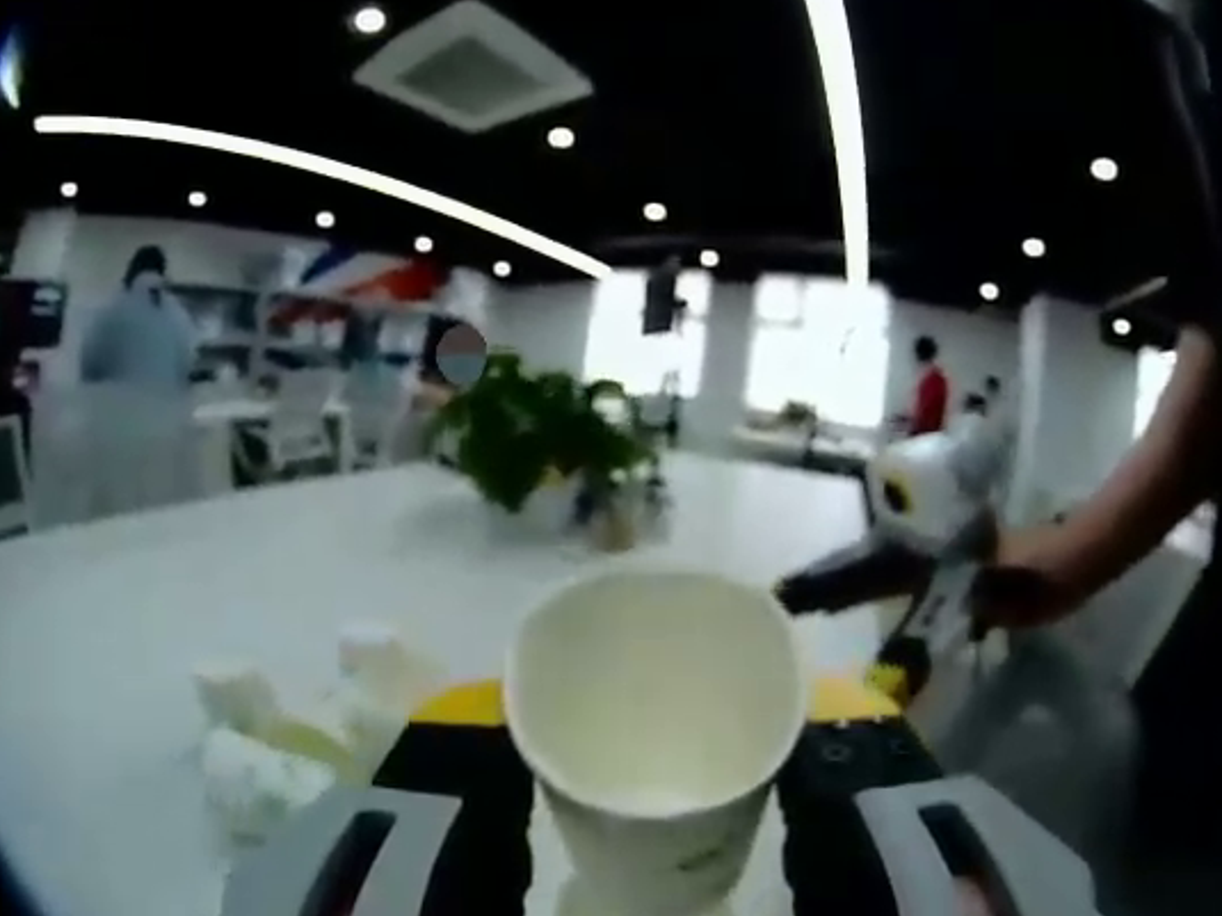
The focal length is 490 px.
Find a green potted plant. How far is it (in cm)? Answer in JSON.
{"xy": [533, 430], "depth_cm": 69.6}
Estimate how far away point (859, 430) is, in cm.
485.2
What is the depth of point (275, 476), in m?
2.12
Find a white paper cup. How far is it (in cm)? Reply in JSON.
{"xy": [654, 686], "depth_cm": 10.5}
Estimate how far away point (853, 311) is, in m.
4.81
